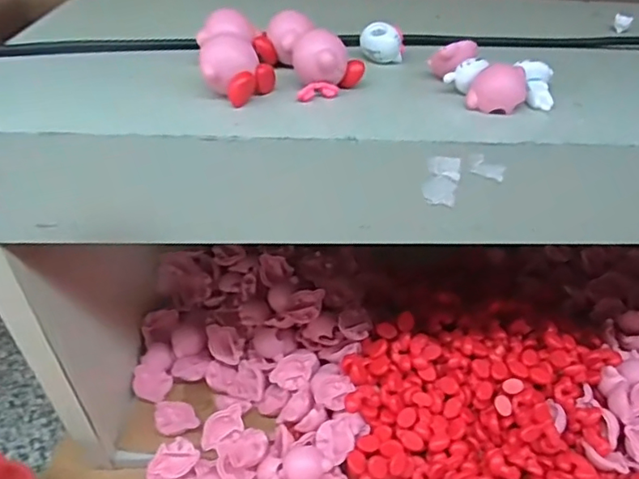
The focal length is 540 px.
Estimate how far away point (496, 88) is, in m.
0.278
